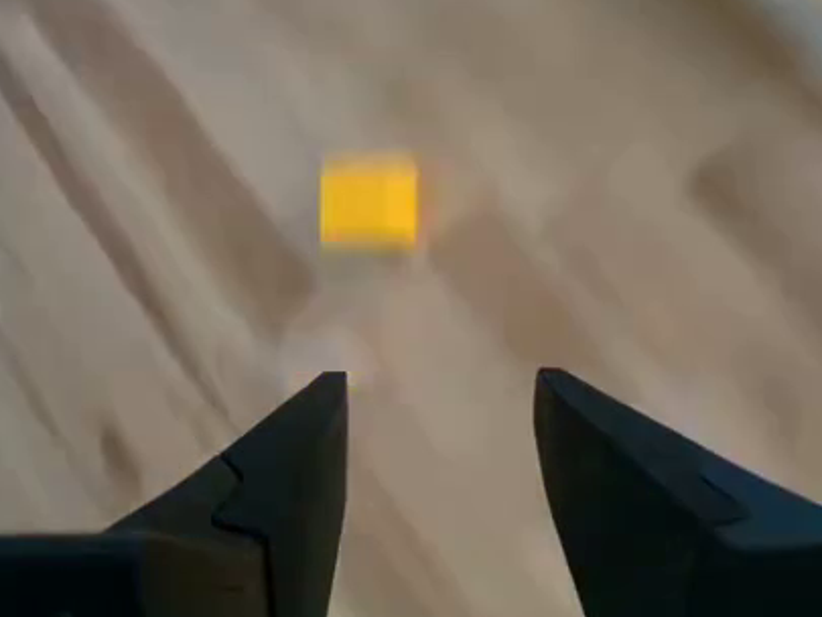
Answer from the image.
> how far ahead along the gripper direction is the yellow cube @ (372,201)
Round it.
6 in.
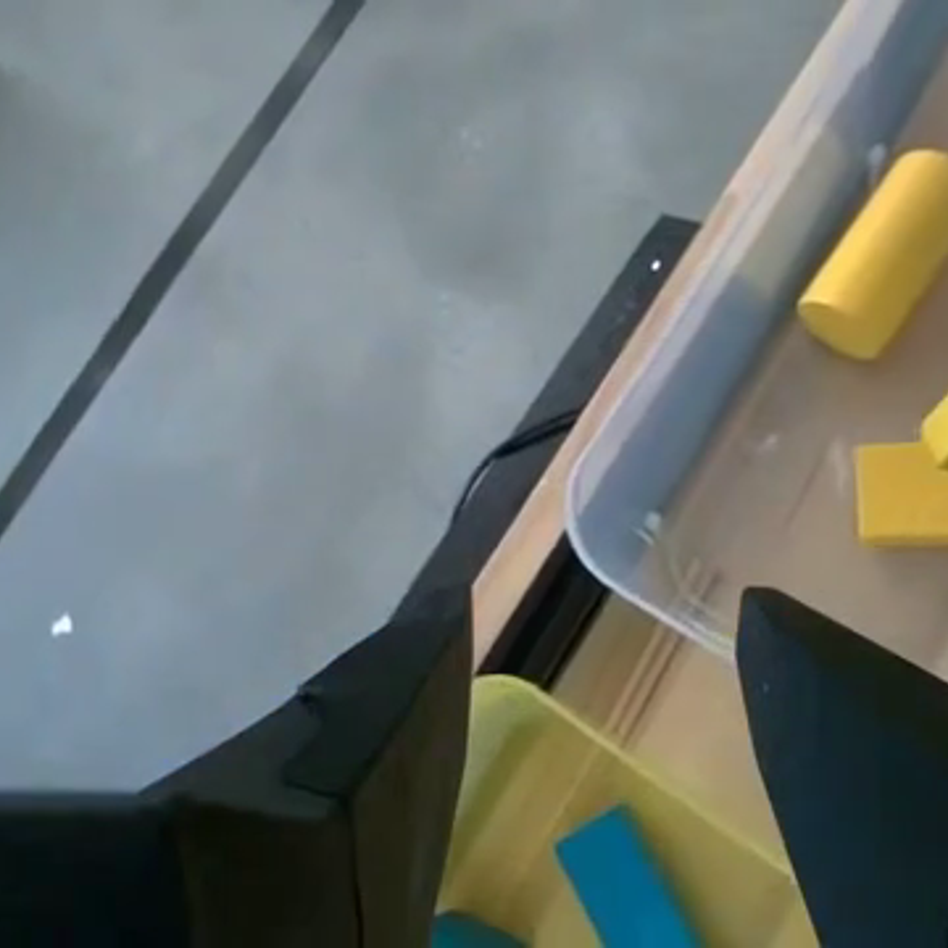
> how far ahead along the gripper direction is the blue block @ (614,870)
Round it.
4 in.
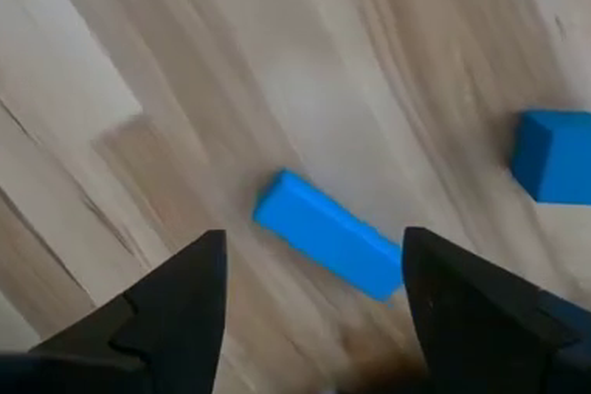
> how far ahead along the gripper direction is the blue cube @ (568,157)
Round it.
3 in.
